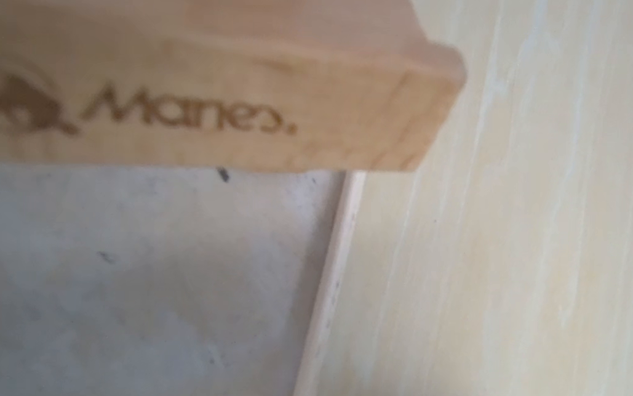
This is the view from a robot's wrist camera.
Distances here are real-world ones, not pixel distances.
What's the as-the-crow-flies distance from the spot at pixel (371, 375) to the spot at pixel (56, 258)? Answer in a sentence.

Measured point to point, the spot at pixel (371, 375) and the spot at pixel (56, 258) are 2.7 inches apart.

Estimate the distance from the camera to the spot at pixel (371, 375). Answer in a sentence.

The range from the camera to the spot at pixel (371, 375) is 3.7 inches.

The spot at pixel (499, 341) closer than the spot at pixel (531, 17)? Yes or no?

yes

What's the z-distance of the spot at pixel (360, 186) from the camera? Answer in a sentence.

From where the picture was taken, the spot at pixel (360, 186) is about 4.1 inches away.

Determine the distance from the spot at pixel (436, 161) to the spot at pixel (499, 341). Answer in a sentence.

Taking depth into account, the spot at pixel (436, 161) and the spot at pixel (499, 341) are 2.0 inches apart.

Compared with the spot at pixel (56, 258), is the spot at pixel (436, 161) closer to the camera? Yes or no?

no

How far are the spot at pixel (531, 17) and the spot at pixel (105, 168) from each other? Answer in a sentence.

The segment joining the spot at pixel (531, 17) and the spot at pixel (105, 168) has a length of 5.3 inches.

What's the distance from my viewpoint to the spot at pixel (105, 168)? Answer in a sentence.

The photo places the spot at pixel (105, 168) at a depth of 3.8 inches.

